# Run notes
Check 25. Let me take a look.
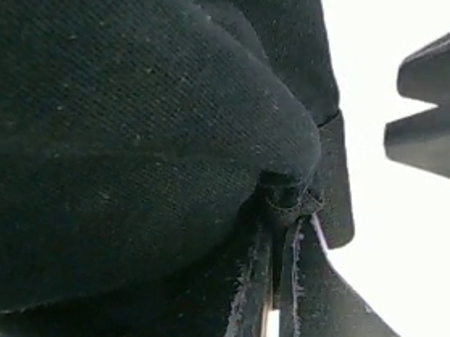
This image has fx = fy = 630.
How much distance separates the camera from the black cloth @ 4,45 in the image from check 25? It's 85 millimetres away.
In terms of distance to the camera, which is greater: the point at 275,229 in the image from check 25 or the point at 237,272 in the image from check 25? I think the point at 275,229 in the image from check 25.
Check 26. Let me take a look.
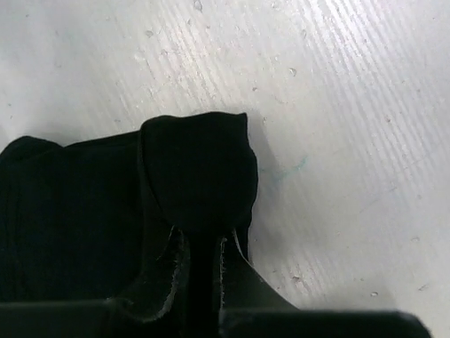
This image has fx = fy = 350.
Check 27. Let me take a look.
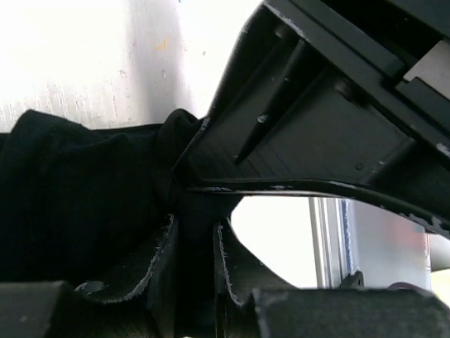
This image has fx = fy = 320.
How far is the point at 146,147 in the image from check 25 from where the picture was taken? I'd say 101 millimetres.
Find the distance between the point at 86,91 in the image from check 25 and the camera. The point at 86,91 in the image from check 25 sits about 91 millimetres away.
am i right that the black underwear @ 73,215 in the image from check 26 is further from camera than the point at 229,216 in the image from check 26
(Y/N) Y.
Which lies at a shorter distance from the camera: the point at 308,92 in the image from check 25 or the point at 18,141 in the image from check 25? Going with the point at 18,141 in the image from check 25.
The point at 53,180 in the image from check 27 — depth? Somewhere near 104 millimetres.
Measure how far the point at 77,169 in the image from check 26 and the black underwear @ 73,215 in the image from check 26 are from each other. Somewhere around 22 millimetres.
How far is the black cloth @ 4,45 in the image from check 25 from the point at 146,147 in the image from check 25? approx 26 millimetres
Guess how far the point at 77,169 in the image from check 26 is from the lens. It's about 159 millimetres away.
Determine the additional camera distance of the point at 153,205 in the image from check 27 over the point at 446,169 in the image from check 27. Around 63 millimetres deeper.
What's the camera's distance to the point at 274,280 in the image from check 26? Looks like 164 millimetres.
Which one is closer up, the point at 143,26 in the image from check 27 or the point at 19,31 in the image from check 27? The point at 19,31 in the image from check 27 is closest.
